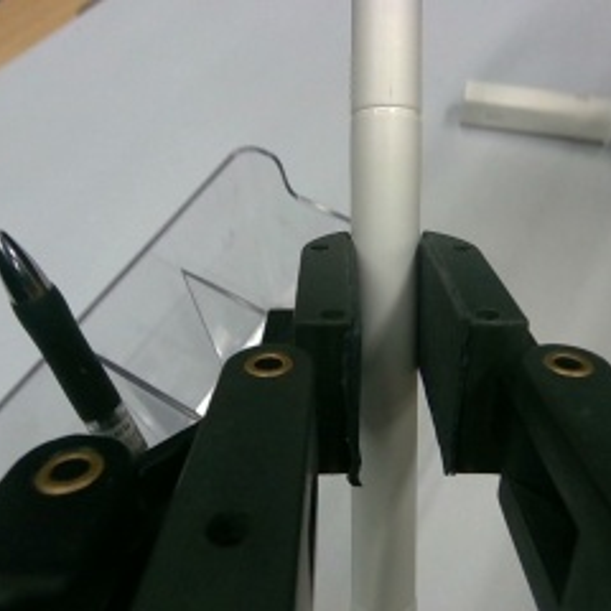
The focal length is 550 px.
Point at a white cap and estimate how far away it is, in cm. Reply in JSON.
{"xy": [543, 113], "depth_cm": 31.9}
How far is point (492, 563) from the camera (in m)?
0.214
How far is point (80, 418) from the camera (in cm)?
16.4
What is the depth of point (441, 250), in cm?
9.1
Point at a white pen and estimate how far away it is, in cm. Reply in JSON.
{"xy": [385, 164], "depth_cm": 8.8}
